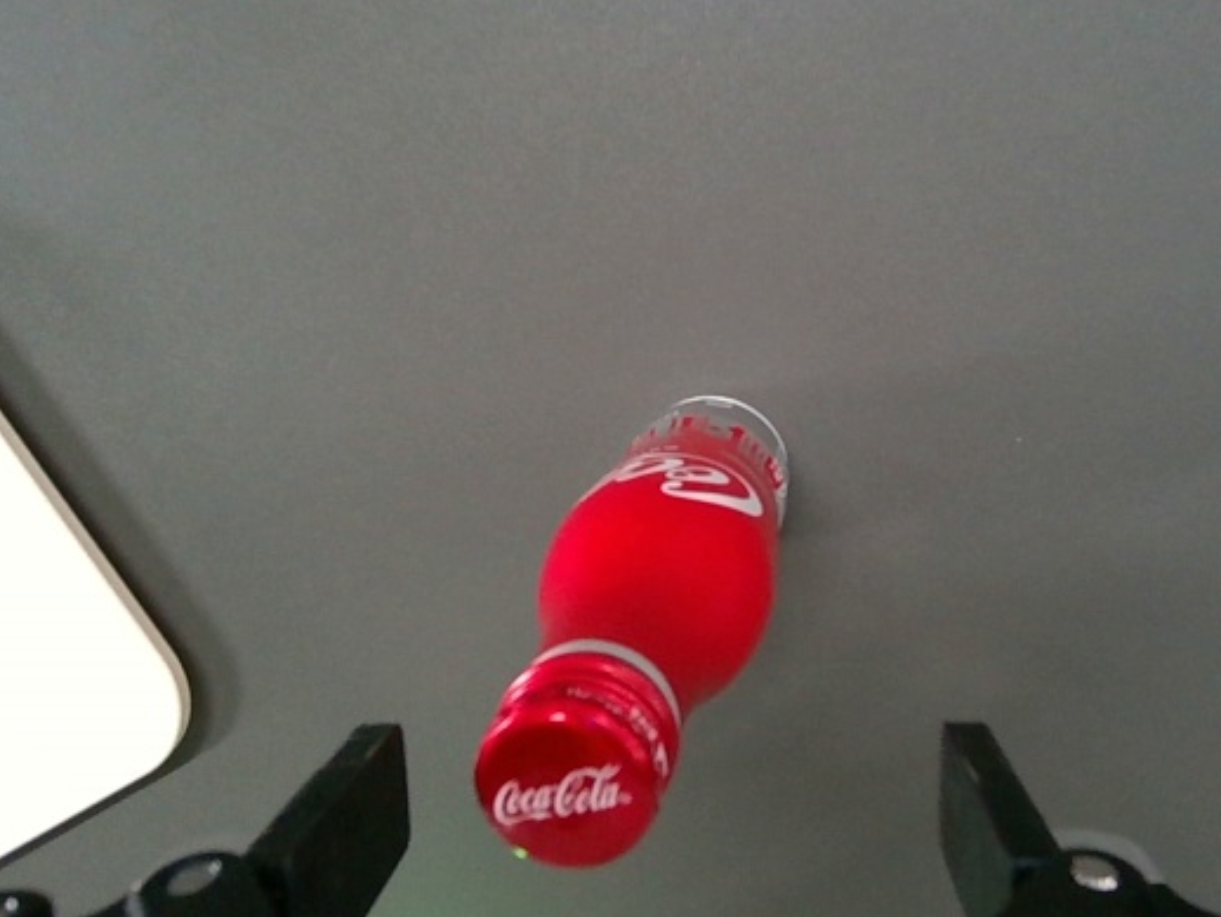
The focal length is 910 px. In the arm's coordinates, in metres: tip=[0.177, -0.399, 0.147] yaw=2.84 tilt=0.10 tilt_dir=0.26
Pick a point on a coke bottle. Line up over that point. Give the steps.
Coke bottle: pixel (573, 786)
Where the gripper would land: (663, 739)
Offset right in the picture ≈ -0.008 m
Offset up in the picture ≈ 0.009 m, after correcting for the viewing angle (in raw pixels, the point is below the landing spot)
Picture right, in the arm's axes = (cos(yaw), sin(yaw)) = (cos(2.84), sin(2.84)) = (-0.955, 0.297)
Picture up, in the arm's axes = (-sin(yaw), cos(yaw)) = (-0.297, -0.955)
Move = offset right · picture right + offset up · picture up = -0.008 · (-0.955, 0.297) + 0.009 · (-0.297, -0.955) = (0.005, -0.011) m
Target = tip + move = (0.177, -0.399) + (0.005, -0.011) = (0.182, -0.410) m
Length of the move = √(0.005² + (-0.011)²) = 0.012 m
Lined up already (within 0.02 m)? 0.012 < 0.02, so yes
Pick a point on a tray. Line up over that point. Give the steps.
Tray: pixel (38, 640)
Where the gripper would land: (663, 739)
Offset right in the picture ≈ -0.263 m
Offset up in the picture ≈ -0.054 m, after correcting for the viewing angle (in raw pixels, the point is above the landing spot)
Picture right, in the arm's axes = (cos(yaw), sin(yaw)) = (cos(2.84), sin(2.84)) = (-0.955, 0.297)
Picture up, in the arm's axes = (-sin(yaw), cos(yaw)) = (-0.297, -0.955)
Move = offset right · picture right + offset up · picture up = -0.263 · (-0.955, 0.297) + (-0.054) · (-0.297, -0.955) = (0.267, -0.027) m
Target = tip + move = (0.177, -0.399) + (0.267, -0.027) = (0.444, -0.426) m
Length of the move = √(0.267² + (-0.027)²) = 0.268 m
Lined up already (within 0.02 m)? 0.268 ≥ 0.02, so no
